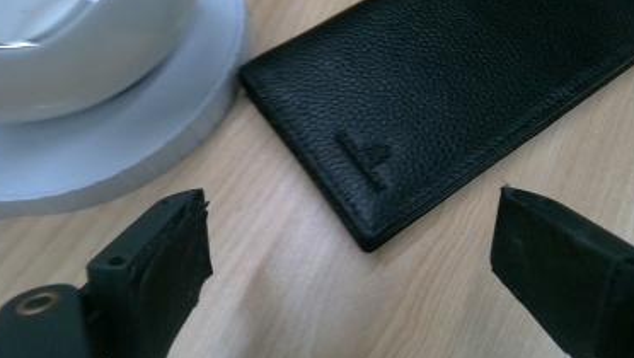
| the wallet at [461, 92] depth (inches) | 5.8 |
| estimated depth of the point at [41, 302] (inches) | 2.4 |
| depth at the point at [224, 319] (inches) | 5.2 |
